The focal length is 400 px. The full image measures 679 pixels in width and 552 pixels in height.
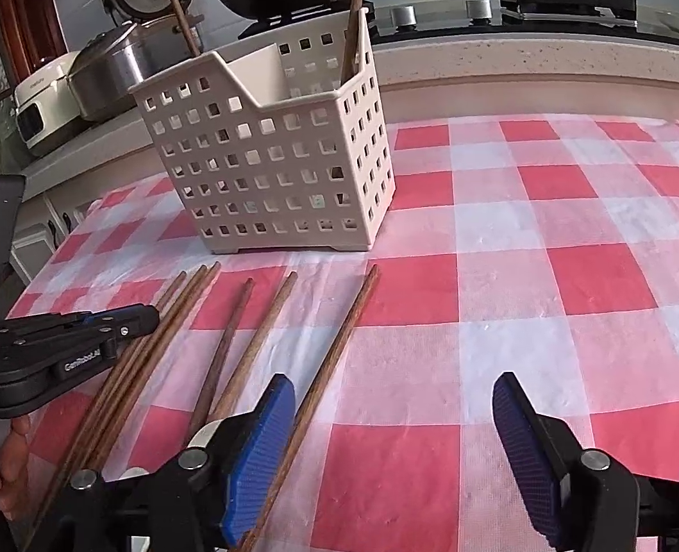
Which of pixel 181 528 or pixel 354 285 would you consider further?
pixel 354 285

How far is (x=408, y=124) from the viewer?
0.429 metres

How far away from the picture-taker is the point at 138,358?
235mm

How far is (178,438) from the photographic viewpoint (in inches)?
7.24

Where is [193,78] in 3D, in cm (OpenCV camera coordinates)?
(-9.1, -11.7, 20.6)

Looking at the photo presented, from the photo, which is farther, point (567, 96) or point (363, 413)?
point (567, 96)

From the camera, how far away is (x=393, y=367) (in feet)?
0.609

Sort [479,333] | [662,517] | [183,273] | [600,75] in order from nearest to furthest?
[662,517] → [479,333] → [183,273] → [600,75]

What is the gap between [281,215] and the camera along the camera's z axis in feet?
0.854

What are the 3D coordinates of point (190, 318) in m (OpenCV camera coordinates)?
(-0.102, 0.028, 0.257)

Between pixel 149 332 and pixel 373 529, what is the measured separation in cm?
19.5

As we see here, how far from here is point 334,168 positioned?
0.227 metres

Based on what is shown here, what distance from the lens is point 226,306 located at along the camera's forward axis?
256 millimetres

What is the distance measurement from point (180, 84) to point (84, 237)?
352 millimetres

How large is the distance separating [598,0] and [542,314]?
0.590 meters

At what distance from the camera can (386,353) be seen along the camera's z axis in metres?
0.193

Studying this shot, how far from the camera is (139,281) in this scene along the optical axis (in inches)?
12.48

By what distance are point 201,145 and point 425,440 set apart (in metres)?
0.218

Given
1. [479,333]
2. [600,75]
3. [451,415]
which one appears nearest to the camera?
[451,415]

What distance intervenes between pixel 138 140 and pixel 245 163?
36.7 cm

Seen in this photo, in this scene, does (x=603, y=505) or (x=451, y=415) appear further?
(x=451, y=415)

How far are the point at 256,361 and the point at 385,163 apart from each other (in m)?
0.166

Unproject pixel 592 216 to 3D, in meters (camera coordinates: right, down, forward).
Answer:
(0.173, -0.043, 0.231)
